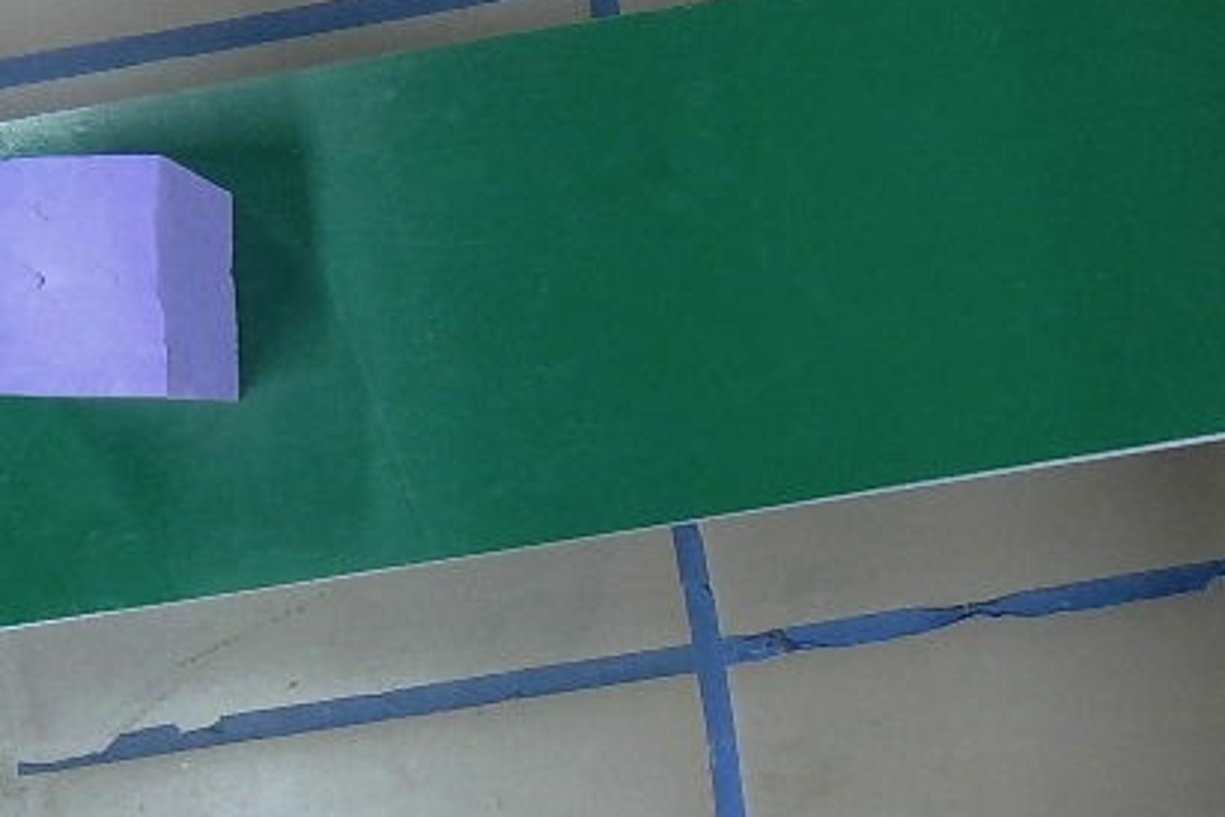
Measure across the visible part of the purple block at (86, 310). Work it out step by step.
Physical size ≈ 6.4 cm
Edges: (86, 156), (86, 395)
Apparent size = 395 − 156 = 239 px
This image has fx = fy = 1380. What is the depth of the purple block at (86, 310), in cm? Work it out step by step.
Depth = focal length × physical size / apparent size = 1380 × 6.4 / 239 = 37.0 cm
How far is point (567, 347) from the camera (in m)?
0.411
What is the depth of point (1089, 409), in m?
0.406
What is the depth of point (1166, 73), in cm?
40.4
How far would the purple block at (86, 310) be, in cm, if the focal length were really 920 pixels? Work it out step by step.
Depth = focal length × physical size / apparent size = 920 × 6.4 / 239 = 24.6 cm
